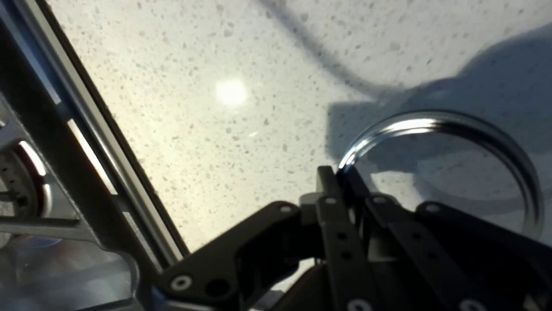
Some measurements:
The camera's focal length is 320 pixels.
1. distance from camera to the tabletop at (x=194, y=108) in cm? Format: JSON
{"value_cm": 19.6}
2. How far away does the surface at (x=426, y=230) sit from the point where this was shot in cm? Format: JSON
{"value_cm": 10.2}
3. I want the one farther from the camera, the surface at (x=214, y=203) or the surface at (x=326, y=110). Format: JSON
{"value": "surface at (x=214, y=203)"}
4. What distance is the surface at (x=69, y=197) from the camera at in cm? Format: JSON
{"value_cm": 18.1}
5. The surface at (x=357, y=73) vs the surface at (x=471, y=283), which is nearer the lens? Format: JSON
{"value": "surface at (x=471, y=283)"}
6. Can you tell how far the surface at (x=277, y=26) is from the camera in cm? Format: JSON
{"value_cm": 17.3}
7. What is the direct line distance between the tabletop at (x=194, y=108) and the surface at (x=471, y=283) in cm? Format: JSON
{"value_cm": 16.7}
